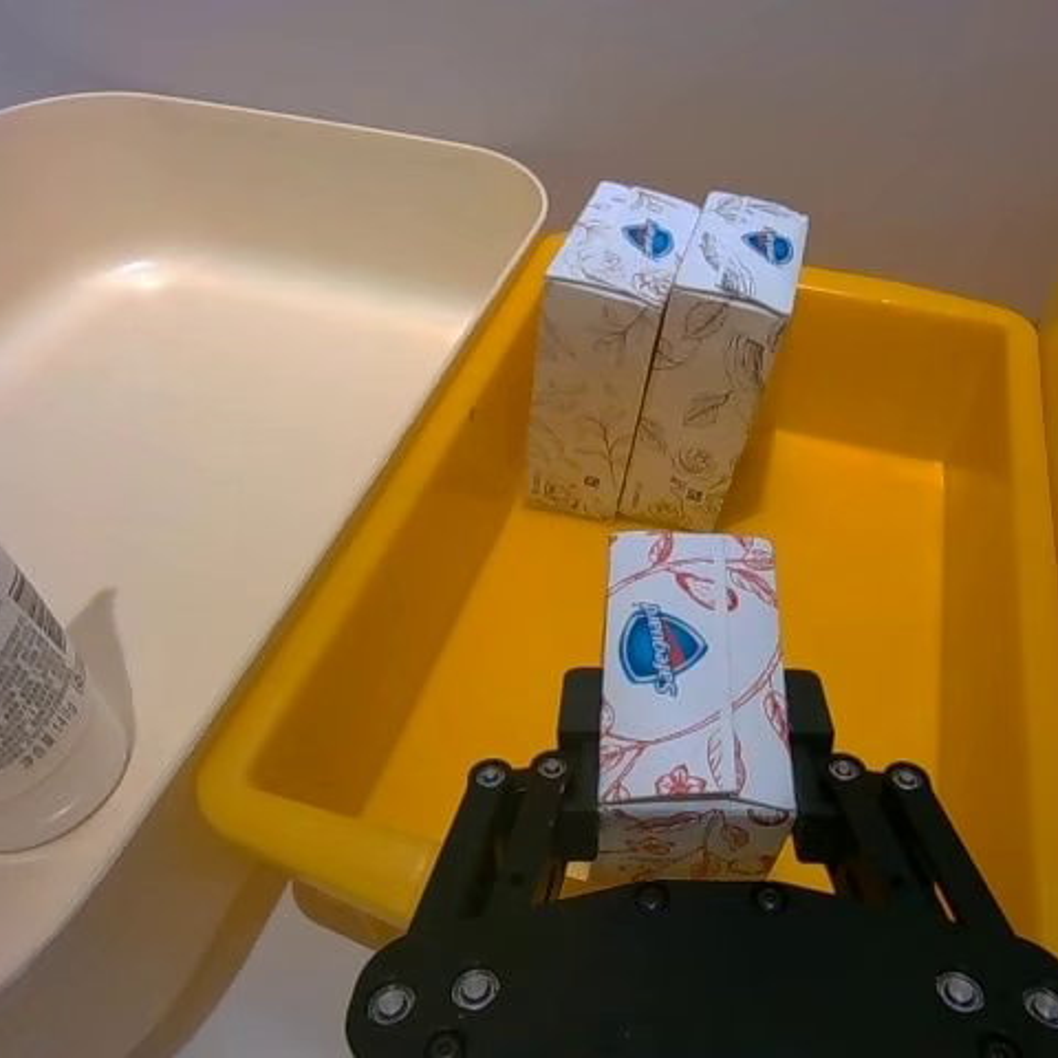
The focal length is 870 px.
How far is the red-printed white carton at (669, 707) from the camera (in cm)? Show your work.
Actual span ≈ 3.2 cm
Opposite edges: (604, 704), (784, 713)
Span in pixels = √((784 − 604)² + (713 − 704)²) = 180 px
Distance = focal length × actual span / span in pixels = 870 × 3.2 / 180 = 15.5 cm
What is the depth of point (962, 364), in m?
0.314
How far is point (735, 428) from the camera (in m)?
0.275
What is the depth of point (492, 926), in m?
0.117
